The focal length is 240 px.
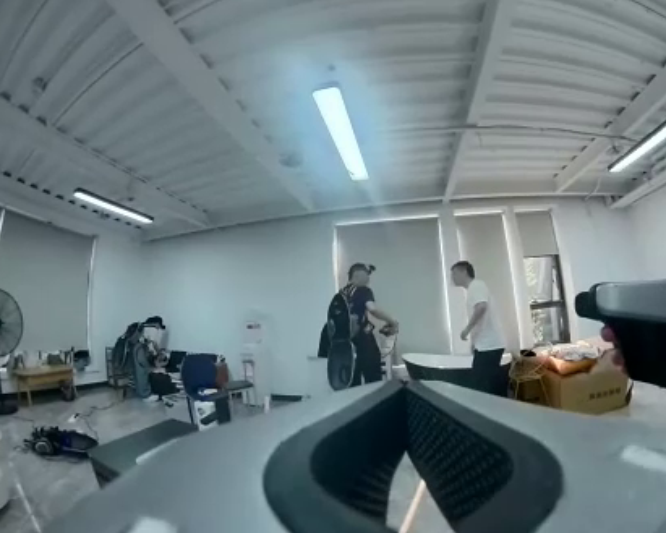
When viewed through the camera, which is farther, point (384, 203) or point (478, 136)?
point (384, 203)

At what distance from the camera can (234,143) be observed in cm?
226.2

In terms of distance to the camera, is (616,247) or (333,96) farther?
(616,247)

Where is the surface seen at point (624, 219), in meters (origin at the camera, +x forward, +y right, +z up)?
(2.104, 4.512, 0.754)

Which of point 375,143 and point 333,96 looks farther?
point 375,143

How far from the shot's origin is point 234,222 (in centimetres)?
379.8

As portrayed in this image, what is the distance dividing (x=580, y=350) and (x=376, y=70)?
2.974 metres

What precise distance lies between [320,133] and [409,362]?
2467 mm

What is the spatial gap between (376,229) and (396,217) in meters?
0.321

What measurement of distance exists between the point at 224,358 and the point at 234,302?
885 millimetres

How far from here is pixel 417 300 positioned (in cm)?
309.3

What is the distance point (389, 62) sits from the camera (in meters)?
1.327

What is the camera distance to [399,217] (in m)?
3.307

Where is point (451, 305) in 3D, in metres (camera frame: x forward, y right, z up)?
(2.908, 1.515, -0.525)

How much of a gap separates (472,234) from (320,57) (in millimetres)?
2815

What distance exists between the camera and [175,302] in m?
4.120

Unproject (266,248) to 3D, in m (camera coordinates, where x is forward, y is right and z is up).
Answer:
(3.767, -1.003, 0.263)

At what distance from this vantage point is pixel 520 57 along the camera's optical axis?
1.009 m

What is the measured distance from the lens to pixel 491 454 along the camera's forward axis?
0.184 ft

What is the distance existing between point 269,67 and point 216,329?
11.725ft

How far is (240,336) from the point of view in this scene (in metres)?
3.666
